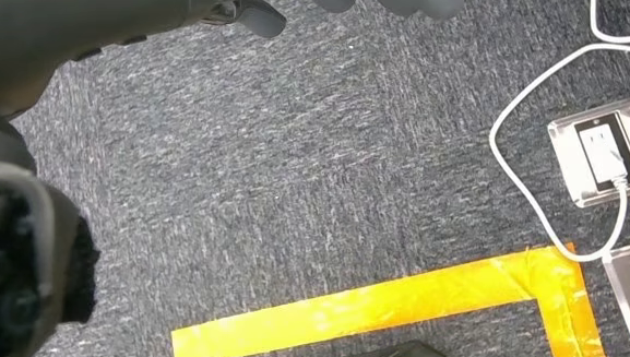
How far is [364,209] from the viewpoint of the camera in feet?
1.711

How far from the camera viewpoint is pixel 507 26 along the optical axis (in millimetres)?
509

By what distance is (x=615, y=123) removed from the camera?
17.79 inches

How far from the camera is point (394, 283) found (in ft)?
1.663

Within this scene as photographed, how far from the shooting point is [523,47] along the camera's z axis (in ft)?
1.646

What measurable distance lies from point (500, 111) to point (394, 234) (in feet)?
0.578

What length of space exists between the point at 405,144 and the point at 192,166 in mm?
253

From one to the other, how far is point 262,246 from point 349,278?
0.106m

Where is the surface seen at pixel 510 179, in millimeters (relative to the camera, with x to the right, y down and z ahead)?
(208, 1, 486)

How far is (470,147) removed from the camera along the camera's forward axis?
50.3 centimetres

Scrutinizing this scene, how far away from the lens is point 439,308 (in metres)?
0.494

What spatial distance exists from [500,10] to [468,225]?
0.246 metres

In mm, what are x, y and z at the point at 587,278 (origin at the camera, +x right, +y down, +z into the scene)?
(273, 101, 454)

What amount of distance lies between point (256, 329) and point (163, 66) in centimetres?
33.7

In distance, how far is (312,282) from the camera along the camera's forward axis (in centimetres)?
52.6

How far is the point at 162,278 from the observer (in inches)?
22.24

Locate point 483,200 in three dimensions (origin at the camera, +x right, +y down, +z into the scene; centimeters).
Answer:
(18.0, 2.3, 49.4)

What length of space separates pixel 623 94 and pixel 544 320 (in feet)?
0.811
